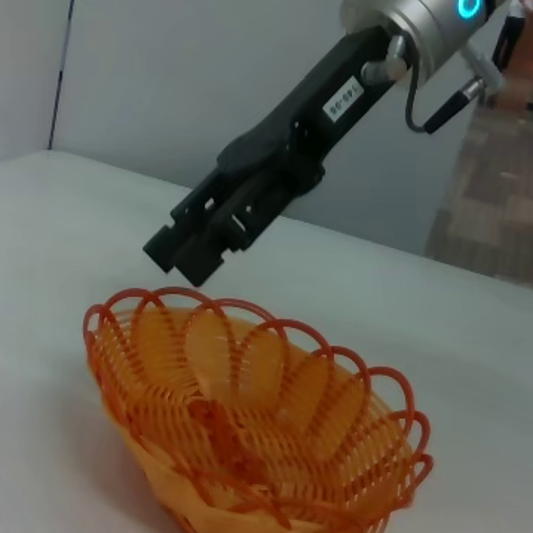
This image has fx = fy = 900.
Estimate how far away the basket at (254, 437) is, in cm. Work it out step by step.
Physical size ≈ 13.8 cm
Opposite edges: (86, 352), (400, 509)
Size in pixels = √((400 − 86)² + (509 − 352)²) = 351 px
Distance = focal length × physical size / size in pixels = 900 × 13.8 / 351 = 35.4 cm
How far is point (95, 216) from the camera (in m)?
0.68
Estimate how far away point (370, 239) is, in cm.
83.2
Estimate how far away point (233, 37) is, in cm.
77.4
